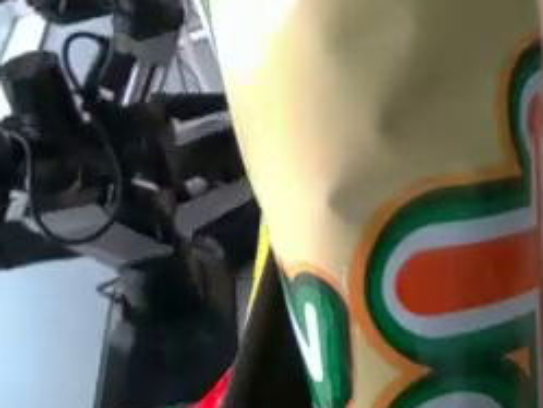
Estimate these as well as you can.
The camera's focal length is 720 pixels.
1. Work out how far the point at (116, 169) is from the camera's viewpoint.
Approx. 25.9 inches.
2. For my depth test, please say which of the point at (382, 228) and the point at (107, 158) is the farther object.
The point at (107, 158).
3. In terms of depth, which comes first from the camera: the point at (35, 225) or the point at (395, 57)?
The point at (395, 57).
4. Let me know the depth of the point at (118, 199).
Approx. 26.2 inches.
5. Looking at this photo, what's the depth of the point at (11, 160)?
Approx. 25.6 inches.
